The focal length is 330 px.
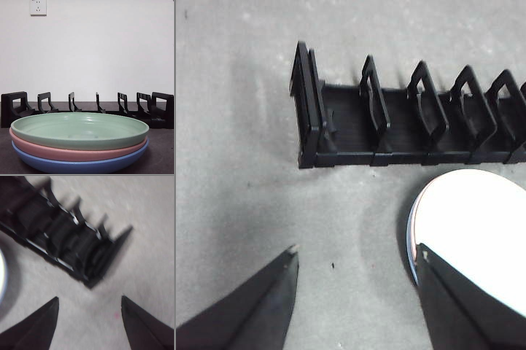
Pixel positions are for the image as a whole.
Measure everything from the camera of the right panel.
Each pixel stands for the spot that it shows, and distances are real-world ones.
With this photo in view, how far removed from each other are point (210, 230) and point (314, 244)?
0.10 m

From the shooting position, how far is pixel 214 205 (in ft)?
1.10

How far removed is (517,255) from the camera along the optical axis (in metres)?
0.40

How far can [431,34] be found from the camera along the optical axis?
57.4cm

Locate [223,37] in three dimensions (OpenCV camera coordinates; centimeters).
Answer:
(-16.7, -18.0, 44.0)

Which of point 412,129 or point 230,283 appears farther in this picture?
point 412,129

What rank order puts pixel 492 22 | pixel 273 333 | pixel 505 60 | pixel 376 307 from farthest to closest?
pixel 492 22 > pixel 505 60 > pixel 376 307 > pixel 273 333

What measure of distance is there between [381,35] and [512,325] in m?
0.53

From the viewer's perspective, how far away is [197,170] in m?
0.35

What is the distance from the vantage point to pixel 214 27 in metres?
0.44

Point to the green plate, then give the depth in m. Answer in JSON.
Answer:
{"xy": [498, 249], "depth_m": 0.395}

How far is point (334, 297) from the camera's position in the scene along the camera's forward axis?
32.6cm

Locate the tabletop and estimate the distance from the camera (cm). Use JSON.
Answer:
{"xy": [207, 146], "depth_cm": 36.3}

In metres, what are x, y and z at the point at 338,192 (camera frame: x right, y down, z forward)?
(-0.015, 0.020, 0.381)

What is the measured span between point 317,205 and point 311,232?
0.03 m

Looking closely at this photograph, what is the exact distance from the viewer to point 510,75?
0.45m

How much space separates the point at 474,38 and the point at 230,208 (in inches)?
20.50

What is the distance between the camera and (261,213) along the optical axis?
344 millimetres

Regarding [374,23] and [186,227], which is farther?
[374,23]
